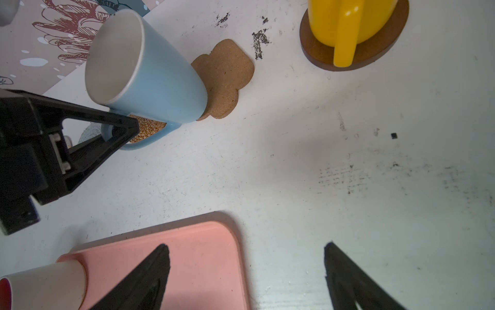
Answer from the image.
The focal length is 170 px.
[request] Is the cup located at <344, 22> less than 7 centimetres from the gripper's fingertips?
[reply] No.
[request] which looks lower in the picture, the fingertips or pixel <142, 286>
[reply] Pixel <142, 286>.
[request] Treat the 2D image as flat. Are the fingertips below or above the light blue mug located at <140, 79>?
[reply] Below.
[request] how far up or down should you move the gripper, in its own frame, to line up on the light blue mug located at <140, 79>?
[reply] Up 7.5 centimetres.
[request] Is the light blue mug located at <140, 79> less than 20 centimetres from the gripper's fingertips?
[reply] Yes.
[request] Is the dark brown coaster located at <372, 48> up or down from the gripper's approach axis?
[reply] Up.
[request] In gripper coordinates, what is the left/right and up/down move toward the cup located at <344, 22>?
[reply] Right 6.9 centimetres, up 11.1 centimetres.
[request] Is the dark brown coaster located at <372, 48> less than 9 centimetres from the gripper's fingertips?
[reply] No.
